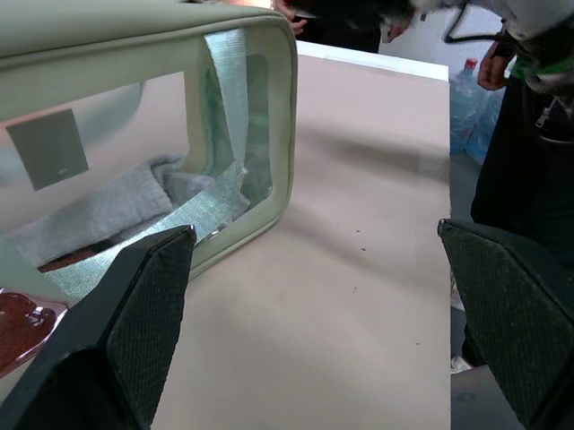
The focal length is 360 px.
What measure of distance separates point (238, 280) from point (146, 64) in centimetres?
14.4

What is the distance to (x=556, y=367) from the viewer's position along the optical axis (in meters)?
0.060

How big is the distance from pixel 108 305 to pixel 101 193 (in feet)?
0.594

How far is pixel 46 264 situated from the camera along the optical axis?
0.192 meters

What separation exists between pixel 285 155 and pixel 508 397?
212 mm

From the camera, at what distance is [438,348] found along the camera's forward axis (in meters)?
0.210

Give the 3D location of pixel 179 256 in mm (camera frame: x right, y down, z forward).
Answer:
(-28, 11, 90)

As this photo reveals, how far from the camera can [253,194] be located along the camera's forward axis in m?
0.259

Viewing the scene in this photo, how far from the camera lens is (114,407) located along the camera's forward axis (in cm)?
6.1

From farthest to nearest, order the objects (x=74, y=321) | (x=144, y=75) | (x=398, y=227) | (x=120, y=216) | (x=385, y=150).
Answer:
(x=385, y=150), (x=398, y=227), (x=120, y=216), (x=144, y=75), (x=74, y=321)

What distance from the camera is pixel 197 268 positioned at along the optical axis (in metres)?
0.241

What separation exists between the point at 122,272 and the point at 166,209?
156 millimetres

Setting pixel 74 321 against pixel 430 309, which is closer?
pixel 74 321

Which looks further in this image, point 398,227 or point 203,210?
point 398,227

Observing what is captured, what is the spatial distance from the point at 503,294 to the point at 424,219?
0.240 m

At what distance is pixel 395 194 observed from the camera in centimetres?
32.7

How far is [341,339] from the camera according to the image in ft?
0.686

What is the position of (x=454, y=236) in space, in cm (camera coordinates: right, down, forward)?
(4.5, 0.6, 9.5)

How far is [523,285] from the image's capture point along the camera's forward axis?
0.068m

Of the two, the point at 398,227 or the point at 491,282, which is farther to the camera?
the point at 398,227

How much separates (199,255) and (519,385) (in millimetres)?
200

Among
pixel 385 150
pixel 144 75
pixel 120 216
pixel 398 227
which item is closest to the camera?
pixel 144 75

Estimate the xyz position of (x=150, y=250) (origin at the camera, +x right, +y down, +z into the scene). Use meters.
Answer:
(-0.030, 0.008, 0.077)
